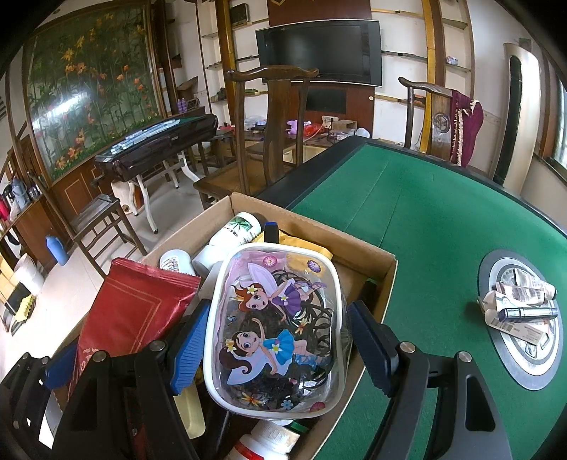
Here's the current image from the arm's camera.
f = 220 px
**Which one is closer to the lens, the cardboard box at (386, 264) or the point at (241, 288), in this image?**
the point at (241, 288)

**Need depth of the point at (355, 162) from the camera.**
0.43 m

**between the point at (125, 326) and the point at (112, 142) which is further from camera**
the point at (112, 142)

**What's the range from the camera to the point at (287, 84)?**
0.65 m

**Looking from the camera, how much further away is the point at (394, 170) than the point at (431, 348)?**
0.26 m

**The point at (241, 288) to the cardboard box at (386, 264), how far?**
0.14 m

